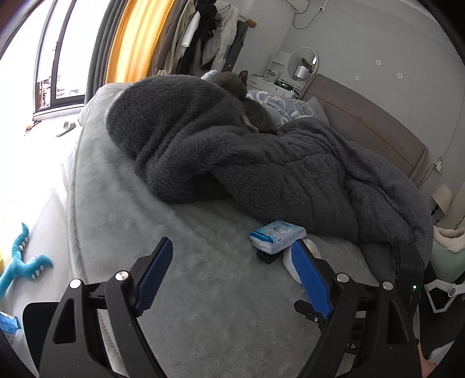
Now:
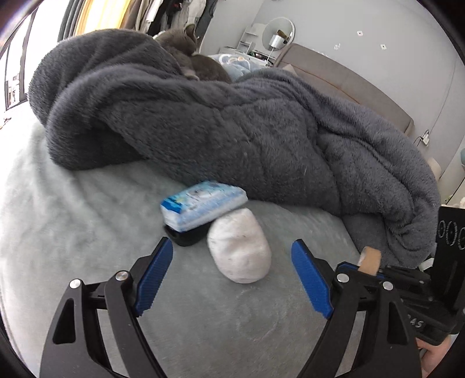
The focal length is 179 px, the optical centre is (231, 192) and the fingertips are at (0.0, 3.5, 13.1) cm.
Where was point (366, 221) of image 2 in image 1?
[377, 248]
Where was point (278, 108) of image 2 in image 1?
[320, 163]
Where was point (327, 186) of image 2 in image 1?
[350, 222]
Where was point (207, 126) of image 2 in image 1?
[281, 183]
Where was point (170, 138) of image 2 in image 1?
[263, 193]
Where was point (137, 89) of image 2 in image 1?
[244, 156]
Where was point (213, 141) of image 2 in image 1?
[284, 194]
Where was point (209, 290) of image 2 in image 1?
[284, 290]
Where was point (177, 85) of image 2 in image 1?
[262, 150]
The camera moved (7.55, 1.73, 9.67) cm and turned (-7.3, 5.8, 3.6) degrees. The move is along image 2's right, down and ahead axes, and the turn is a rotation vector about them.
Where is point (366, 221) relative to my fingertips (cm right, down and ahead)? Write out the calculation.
In image 1: (377, 248)
Lens distortion: too large to triangulate
Depth ≈ 25.0 cm
Right of the camera ≈ 24.0 cm
Down from the camera ≈ 5.1 cm
From the fingertips = (right, down, depth) − fingertips = (24.0, 5.1, 25.0) − (0.0, 3.5, 13.1) = (24.0, 1.6, 11.9) cm
Between the fingers? no
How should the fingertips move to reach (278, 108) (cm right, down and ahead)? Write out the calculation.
In image 1: (320, 163)
Lens distortion: too large to triangulate
Depth ≈ 25.9 cm
Right of the camera ≈ 7.6 cm
Down from the camera ≈ -13.6 cm
From the fingertips = (right, down, depth) − fingertips = (7.6, -13.6, 25.9) − (0.0, 3.5, 13.1) = (7.6, -17.1, 12.8) cm
Between the fingers? no
